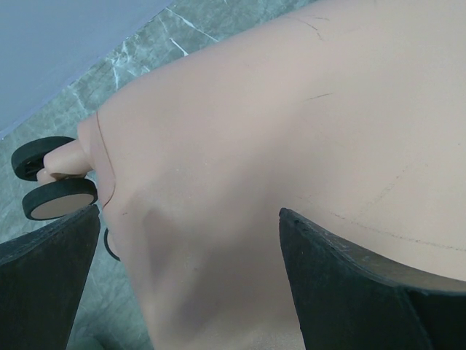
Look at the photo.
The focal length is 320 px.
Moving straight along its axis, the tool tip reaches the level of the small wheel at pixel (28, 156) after 7.1 cm.
